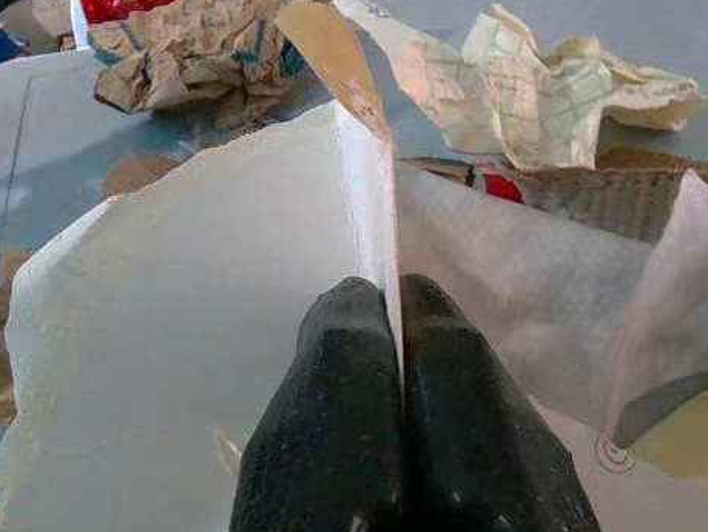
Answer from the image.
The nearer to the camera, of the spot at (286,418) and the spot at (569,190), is the spot at (286,418).
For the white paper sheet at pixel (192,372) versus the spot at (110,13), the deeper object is the spot at (110,13).
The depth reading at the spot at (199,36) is 0.31 metres.
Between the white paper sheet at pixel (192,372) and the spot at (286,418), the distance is 0.06 metres.
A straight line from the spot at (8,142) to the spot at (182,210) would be 0.20 metres long.
